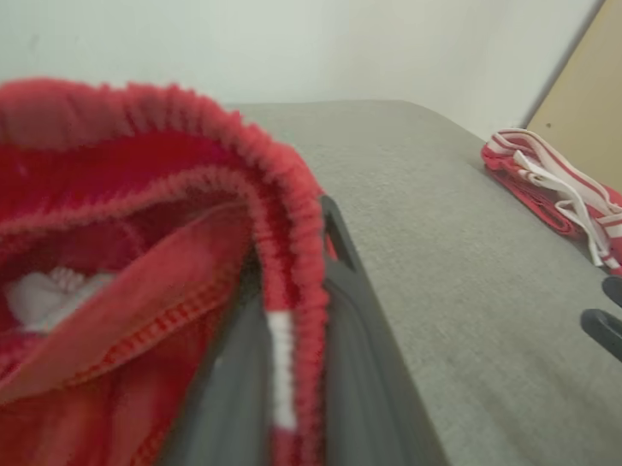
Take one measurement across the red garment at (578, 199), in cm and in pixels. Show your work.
Actual size ~ 5.1 cm
Edge pixels: (557, 231), (592, 180)
Size in the image = sqrt((592 - 557)**2 + (231 - 180)**2) = 62 px
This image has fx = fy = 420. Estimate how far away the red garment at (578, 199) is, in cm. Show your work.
Depth = focal length * actual size / size in the image = 420 * 5.1 / 62 = 34.5 cm
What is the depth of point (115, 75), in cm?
47.0
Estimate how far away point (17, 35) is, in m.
0.391
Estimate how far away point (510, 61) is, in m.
0.981
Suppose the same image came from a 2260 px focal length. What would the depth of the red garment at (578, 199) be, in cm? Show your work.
Depth = focal length * actual size / size in the image = 2260 * 5.1 / 62 = 185.9 cm
